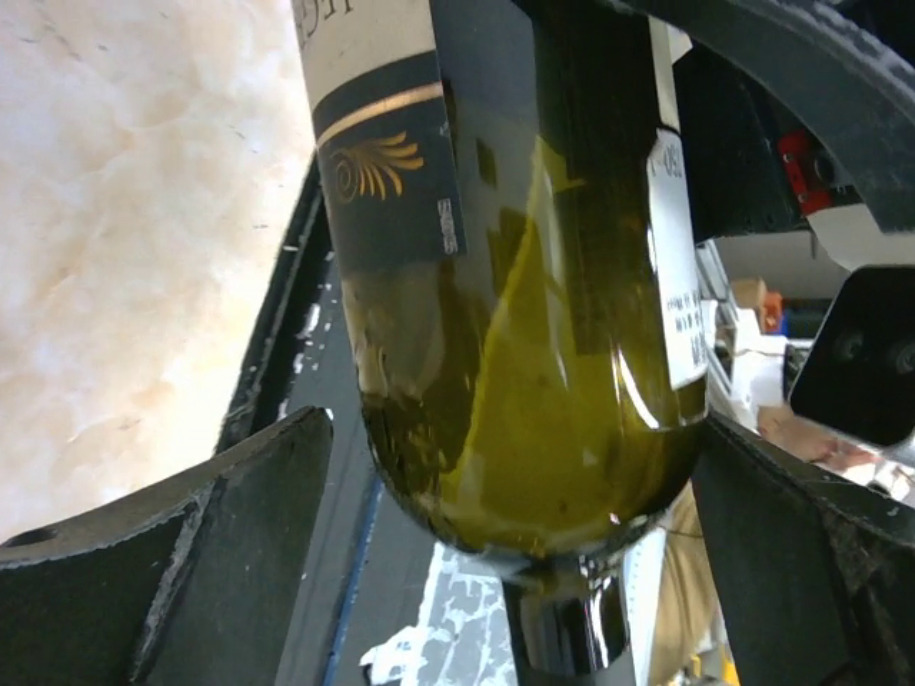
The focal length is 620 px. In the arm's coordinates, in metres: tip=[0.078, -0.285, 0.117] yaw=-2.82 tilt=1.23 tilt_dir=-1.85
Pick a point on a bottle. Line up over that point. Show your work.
Bottle: at (493, 103)
Where the gripper would land: (221, 402)
Gap right in the image ≈ -0.046 m, ignoring height (the point only appears right of the landing spot because of the viewpoint)
Gap up in the image ≈ 0.057 m
Image right, in the arm's axes = (cos(yaw), sin(yaw)) = (cos(-2.82), sin(-2.82)) = (-0.949, -0.316)
Image up, in the arm's axes = (-sin(yaw), cos(yaw)) = (0.316, -0.949)
Move = gap right × image right + gap up × image up = -0.046 × (-0.949, -0.316) + 0.057 × (0.316, -0.949) = (0.062, -0.040) m
Target = tip + move = (0.078, -0.285) + (0.062, -0.040) = (0.140, -0.325) m
Length of the move = √(0.062² + (-0.040)²) = 0.074 m
Lined up to begin with (within 0.02 m)? 0.074 ≥ 0.02, so no
